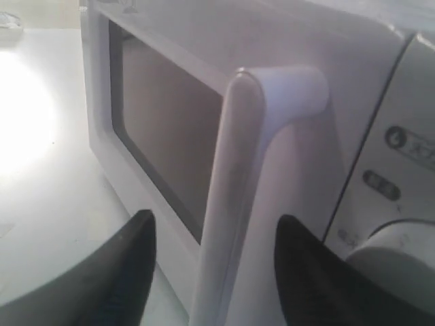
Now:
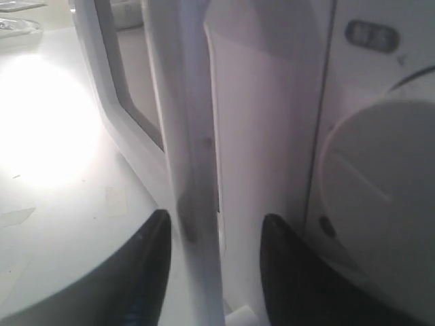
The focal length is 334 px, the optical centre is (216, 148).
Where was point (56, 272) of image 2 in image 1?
[26, 285]
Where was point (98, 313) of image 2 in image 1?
on the gripper
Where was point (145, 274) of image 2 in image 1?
on the gripper
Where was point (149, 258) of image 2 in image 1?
on the gripper
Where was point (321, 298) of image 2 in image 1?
on the gripper
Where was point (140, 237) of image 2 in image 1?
on the gripper
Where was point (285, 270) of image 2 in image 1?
on the gripper
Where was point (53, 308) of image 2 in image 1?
on the gripper
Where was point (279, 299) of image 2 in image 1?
on the gripper
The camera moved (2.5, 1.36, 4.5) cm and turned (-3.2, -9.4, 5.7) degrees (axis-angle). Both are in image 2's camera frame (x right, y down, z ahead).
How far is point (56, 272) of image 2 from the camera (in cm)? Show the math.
In image 1: (26, 285)
Lens distortion: small
Corrected for the turn = (26, 285) rotated by (3.2, 9.4, -5.7) degrees = (108, 269)
Parallax in x = 108 − 56 = 52 px
Pixels from centre = 108 − 216 = -108 px
Depth = (focal length × move right − pixels from centre × move ahead) / parallax = (334 × 2.5 − (-108) × 4.5) / 52 = (835 − (-486)) / 52 = 1321 / 52 = 25.4 cm
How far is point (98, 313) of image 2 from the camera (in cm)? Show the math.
In image 1: it moves with the camera, so can't triangulate
Estimated depth ≈ 6.0 cm
